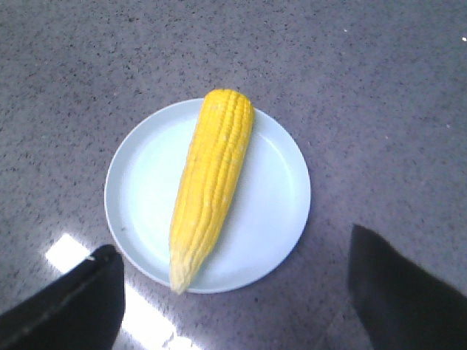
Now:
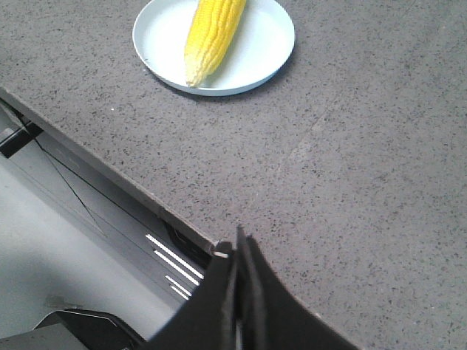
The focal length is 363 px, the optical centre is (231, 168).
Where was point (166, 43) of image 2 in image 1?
[150, 194]
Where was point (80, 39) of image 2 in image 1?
[42, 185]
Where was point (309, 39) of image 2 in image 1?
[329, 180]
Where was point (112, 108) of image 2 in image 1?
hidden
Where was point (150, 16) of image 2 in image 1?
[129, 154]
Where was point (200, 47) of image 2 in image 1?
[189, 243]
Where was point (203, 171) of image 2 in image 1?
out of view
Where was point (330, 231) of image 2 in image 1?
out of view
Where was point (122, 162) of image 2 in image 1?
out of view
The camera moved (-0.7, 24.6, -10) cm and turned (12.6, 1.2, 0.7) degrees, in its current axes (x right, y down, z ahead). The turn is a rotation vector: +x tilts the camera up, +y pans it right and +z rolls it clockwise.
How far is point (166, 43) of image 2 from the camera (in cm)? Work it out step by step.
In image 1: (150, 194)
Lens distortion: small
Corrected for the turn = (150, 194) rotated by (-12.6, -1.2, -0.7) degrees = (139, 278)
Parallax in y = 278 - 43 = 235 px
Pixels from centre = 278 - 168 = 110 px
Depth = (focal length * move down - pixels from centre * move ahead) / parallax = (363 * 24.6 - 110 * (-10)) / 235 = (8929.8 - (-1100)) / 235 = 10029.8 / 235 = 42.7 cm
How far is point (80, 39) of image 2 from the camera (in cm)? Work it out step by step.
In image 1: (42, 185)
Lens distortion: small
Corrected for the turn = (42, 185) rotated by (-12.6, -1.2, -0.7) degrees = (26, 270)
Parallax in y = 270 - 39 = 231 px
Pixels from centre = 270 - 168 = 102 px
Depth = (focal length * move down - pixels from centre * move ahead) / parallax = (363 * 24.6 - 102 * (-10)) / 231 = (8929.8 - (-1020)) / 231 = 9949.8 / 231 = 43.1 cm
